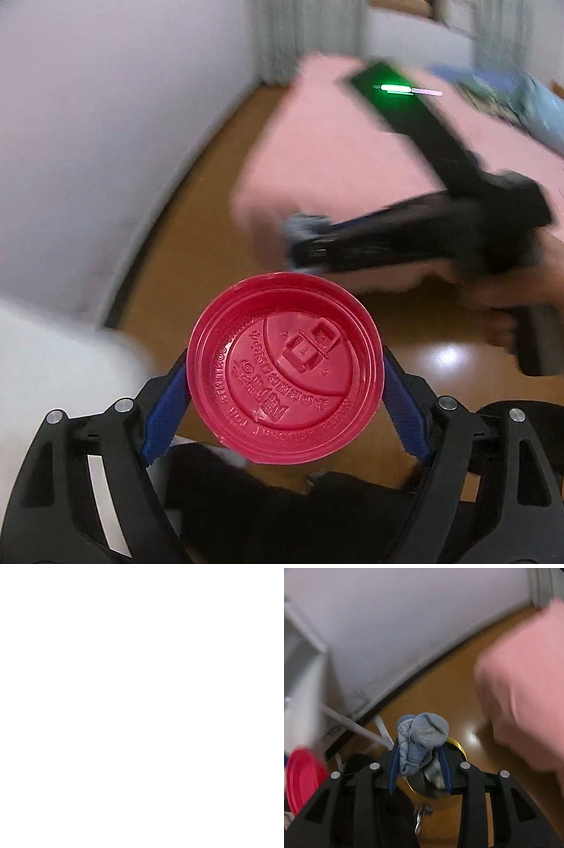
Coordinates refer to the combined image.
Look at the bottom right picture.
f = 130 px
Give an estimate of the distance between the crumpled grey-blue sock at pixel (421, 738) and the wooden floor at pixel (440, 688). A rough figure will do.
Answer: Approximately 81 cm.
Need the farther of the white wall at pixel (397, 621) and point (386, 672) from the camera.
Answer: Point (386, 672).
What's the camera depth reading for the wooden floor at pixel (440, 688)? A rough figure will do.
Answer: Approximately 88 cm.
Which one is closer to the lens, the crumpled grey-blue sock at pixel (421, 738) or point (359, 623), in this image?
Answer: The crumpled grey-blue sock at pixel (421, 738).
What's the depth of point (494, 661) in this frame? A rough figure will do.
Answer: Approximately 36 cm.
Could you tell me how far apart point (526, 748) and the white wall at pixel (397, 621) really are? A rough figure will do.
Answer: Approximately 85 cm.
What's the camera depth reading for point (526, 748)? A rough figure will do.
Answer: Approximately 32 cm.
